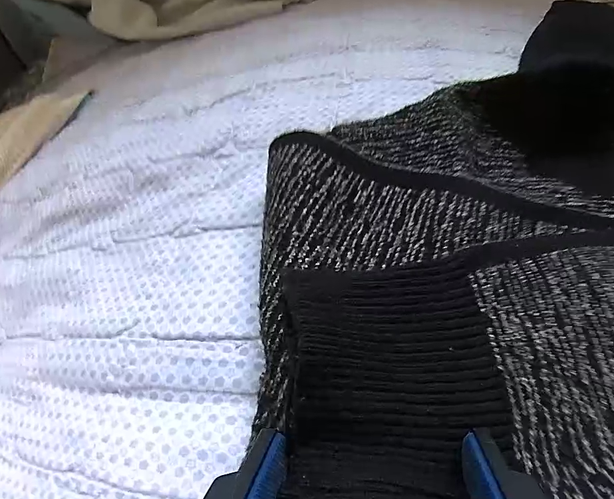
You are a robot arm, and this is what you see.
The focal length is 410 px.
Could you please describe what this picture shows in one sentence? A black and grey knitted garment with ribbed black sections lies on a white quilted surface with a dotted pattern, with blue and black gripper tips at the bottom edge and tan fabric in the background.
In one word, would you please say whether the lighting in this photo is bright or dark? Bright
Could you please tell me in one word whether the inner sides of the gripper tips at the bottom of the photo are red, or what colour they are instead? Blue
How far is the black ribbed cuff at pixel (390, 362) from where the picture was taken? Approximately 12.2 cm
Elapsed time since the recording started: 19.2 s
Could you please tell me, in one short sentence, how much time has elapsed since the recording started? The elapsed time is 19.2 s.
